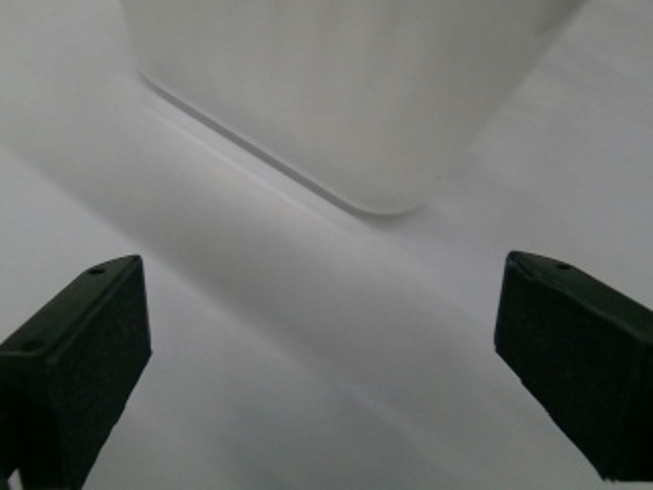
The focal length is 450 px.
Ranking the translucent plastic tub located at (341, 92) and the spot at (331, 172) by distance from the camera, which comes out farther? The spot at (331, 172).
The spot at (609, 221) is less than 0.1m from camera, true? No.
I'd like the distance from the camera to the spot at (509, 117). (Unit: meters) ~0.226m.
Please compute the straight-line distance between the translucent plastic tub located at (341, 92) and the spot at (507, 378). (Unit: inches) ~4.2in.
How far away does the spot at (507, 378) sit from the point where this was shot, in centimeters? ~15.2cm.
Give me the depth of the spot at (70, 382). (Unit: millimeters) ~60mm.
